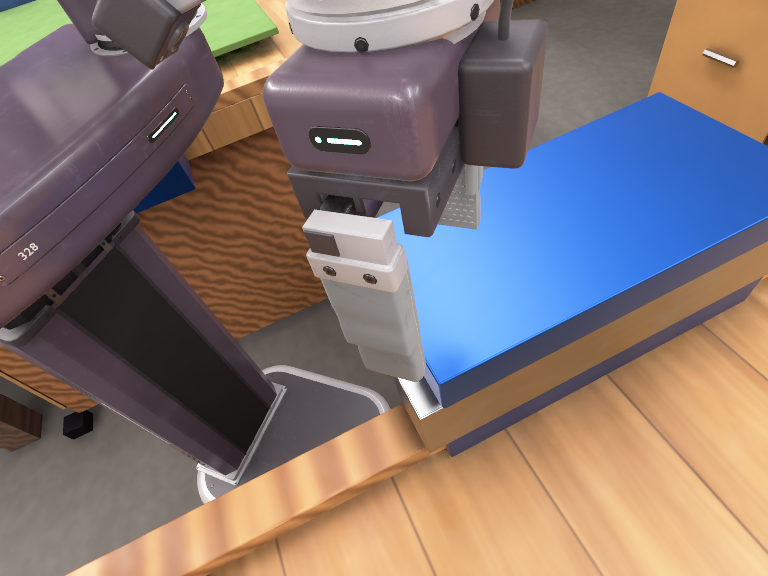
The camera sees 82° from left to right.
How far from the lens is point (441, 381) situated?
304 mm

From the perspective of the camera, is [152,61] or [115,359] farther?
[115,359]

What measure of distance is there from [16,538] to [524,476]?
165.3 cm

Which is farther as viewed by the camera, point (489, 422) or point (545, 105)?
point (545, 105)

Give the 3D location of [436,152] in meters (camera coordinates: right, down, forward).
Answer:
(0.015, -0.039, 0.125)

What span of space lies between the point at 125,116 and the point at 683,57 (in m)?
1.952

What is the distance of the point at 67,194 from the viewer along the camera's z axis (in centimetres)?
35.2

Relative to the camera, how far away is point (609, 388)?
441 mm

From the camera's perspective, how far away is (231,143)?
109.0cm

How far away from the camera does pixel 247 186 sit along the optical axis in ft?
3.896

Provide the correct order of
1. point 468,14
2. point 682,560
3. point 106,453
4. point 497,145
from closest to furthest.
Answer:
1. point 468,14
2. point 497,145
3. point 682,560
4. point 106,453

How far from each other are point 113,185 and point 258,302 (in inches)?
44.92

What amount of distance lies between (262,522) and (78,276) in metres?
0.461

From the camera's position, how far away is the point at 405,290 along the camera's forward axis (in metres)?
0.155

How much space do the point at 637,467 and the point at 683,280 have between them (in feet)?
0.561

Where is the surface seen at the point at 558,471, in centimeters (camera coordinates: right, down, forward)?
(15.9, 16.8, 40.3)

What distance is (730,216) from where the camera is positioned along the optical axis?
34.7 cm

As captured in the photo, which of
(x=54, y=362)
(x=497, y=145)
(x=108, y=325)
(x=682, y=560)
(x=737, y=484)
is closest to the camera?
(x=497, y=145)

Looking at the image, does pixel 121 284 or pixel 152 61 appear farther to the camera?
pixel 121 284

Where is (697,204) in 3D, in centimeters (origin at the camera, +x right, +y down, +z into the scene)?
(25.6, -6.8, 36.0)

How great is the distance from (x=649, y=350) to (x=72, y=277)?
73.5cm

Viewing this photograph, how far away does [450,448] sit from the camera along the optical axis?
0.407 m

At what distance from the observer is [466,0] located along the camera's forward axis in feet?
0.378
